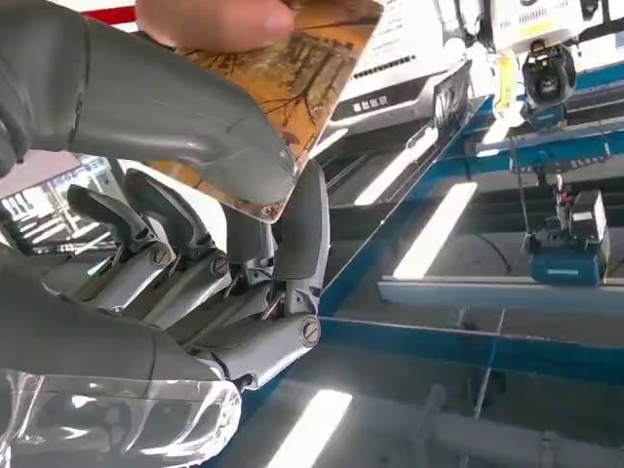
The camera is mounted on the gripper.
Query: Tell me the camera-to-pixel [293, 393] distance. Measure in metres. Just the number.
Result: 2.34
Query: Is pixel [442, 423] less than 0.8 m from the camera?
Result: No.
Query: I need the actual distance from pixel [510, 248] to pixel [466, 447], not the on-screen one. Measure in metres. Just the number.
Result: 1.57
